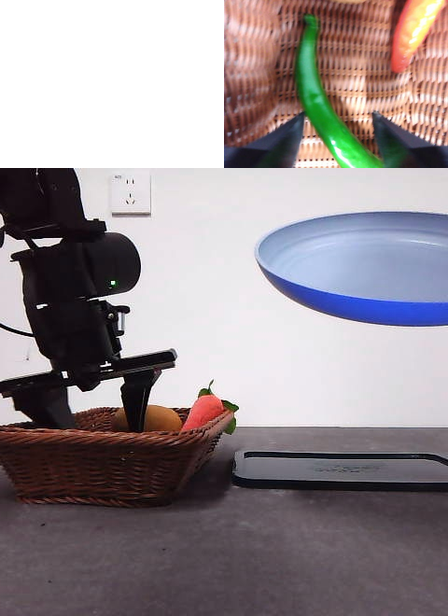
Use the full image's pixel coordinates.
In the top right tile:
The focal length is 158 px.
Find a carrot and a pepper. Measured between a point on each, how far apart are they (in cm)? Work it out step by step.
Carrot: pixel (413, 31), depth ≈ 13.1 cm
Pepper: pixel (315, 105), depth ≈ 12.8 cm
Gap in the image plane ≈ 10.0 cm
Depth gap = 13.1 - 12.8 = 0.3 cm
Distance = sqrt(gap in the image plane^2 + depth gap^2) = sqrt(10.0^2 + 0.3^2) = 10.0 cm
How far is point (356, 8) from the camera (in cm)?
14.8
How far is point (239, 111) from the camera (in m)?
0.105
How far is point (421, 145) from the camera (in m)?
0.066
